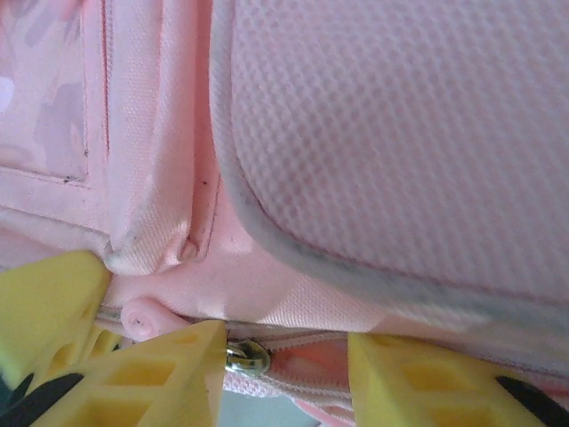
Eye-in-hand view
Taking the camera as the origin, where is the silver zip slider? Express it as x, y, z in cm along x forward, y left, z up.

(9.1, 0.9, -3.8)

